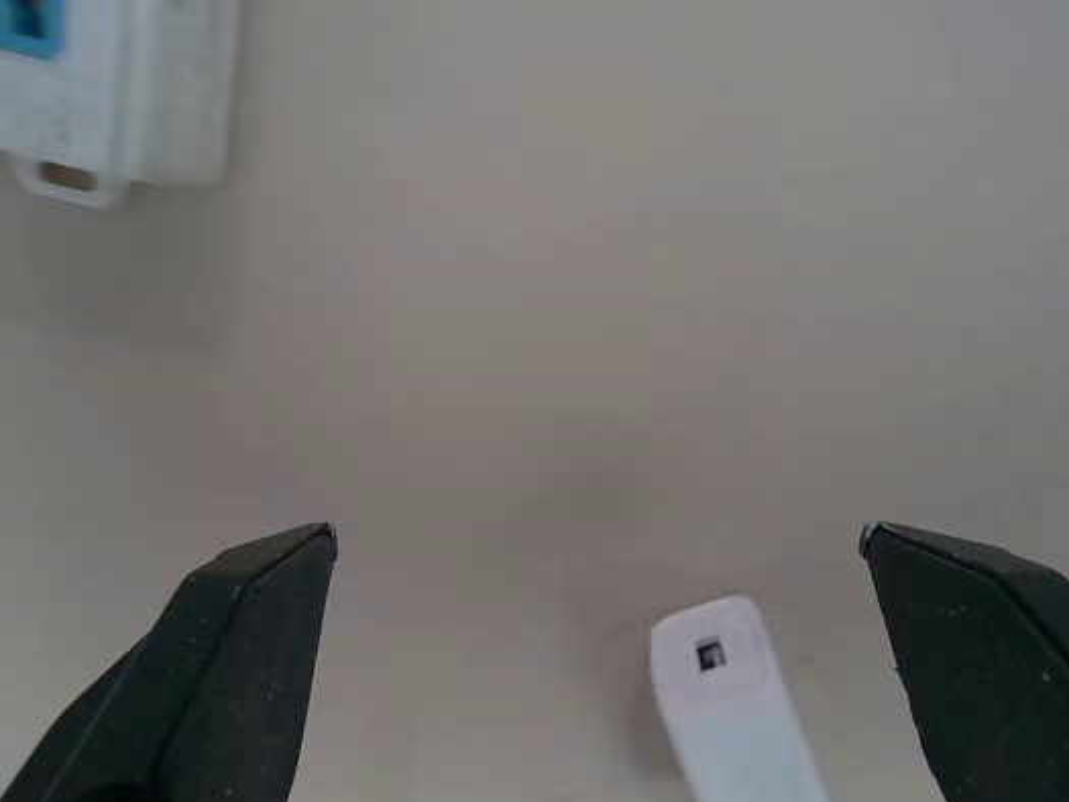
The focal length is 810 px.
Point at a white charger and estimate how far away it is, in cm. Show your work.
Location: (750, 778)
Edges: (687, 779), (802, 737)
Size in pixels = sqrt((802 - 687)**2 + (779 - 737)**2) = 122 px
Physical size ~ 2.3 cm
Distance = focal length * physical size / size in pixels = 810 * 2.3 / 122 = 15.3 cm
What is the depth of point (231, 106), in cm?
14.5
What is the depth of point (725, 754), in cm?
14.9
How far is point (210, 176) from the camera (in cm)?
14.8
